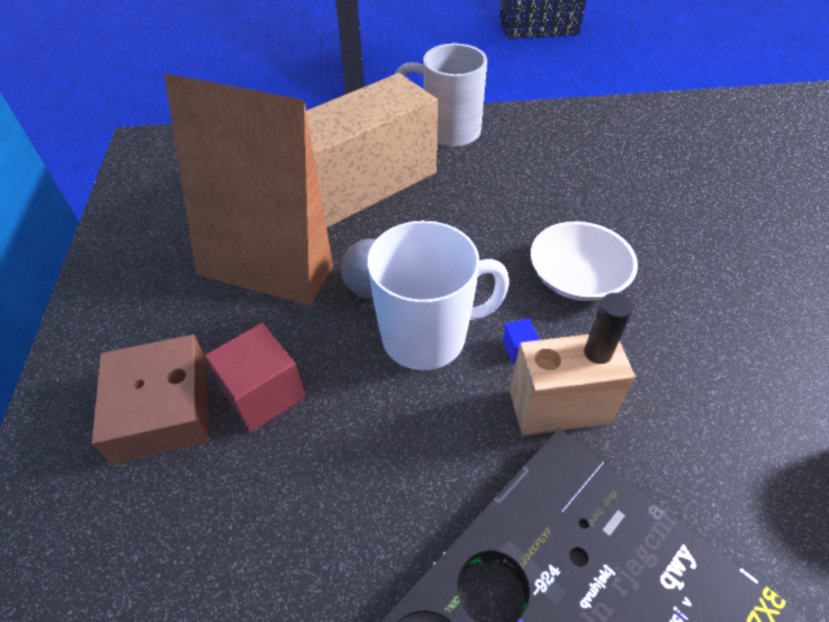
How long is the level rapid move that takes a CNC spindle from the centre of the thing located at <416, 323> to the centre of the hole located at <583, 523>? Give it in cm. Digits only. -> 19.5
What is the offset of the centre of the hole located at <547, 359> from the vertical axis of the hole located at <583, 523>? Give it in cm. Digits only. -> 9.9
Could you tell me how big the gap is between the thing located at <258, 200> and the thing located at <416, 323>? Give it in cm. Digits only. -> 6.8
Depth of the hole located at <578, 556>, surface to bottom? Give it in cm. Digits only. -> 0.7
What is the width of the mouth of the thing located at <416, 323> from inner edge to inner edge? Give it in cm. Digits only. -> 7.8
